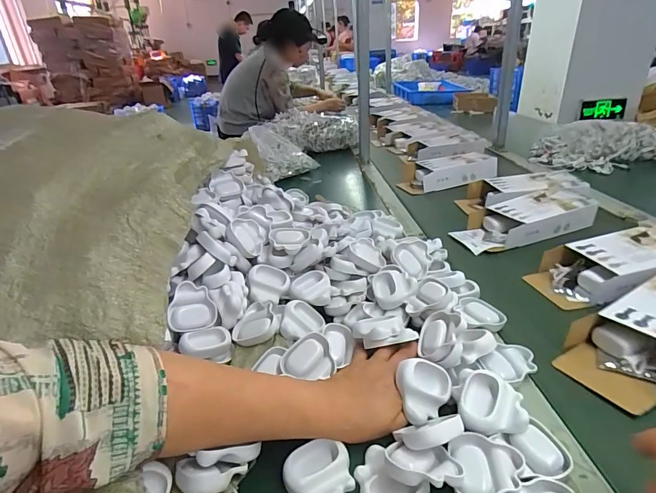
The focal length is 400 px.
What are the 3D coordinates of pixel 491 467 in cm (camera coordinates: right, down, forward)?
(14.3, 19.3, 34.5)

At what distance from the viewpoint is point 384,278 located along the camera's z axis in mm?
579

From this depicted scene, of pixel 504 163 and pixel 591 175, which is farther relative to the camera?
pixel 504 163

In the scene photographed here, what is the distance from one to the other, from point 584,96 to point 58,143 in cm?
261.2

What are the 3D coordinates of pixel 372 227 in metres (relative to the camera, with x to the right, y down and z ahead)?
(0.084, -0.035, 0.748)

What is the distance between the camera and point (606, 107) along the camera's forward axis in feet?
7.337

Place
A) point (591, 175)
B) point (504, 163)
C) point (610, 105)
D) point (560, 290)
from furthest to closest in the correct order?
1. point (610, 105)
2. point (504, 163)
3. point (591, 175)
4. point (560, 290)

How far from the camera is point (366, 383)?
0.409 m

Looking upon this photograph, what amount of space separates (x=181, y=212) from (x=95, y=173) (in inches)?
4.71

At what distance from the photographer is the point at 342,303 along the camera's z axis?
566 mm

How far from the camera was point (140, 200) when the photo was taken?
0.487 meters

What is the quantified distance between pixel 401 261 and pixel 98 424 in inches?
17.18

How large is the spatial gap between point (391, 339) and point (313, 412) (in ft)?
0.437

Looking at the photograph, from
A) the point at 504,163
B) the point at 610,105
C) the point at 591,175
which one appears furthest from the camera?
the point at 610,105

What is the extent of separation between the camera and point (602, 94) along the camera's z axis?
87.98 inches

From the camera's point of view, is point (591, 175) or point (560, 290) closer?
point (560, 290)

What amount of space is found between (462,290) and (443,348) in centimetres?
16.6

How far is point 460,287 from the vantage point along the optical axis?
582 millimetres

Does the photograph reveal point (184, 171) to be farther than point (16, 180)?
Yes

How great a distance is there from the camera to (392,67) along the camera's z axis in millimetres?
2575

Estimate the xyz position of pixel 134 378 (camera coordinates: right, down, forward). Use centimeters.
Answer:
(-15.3, 10.4, 31.2)

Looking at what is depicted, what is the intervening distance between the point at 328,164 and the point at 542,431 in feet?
3.399

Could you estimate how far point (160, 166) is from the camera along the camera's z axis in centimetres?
58.7
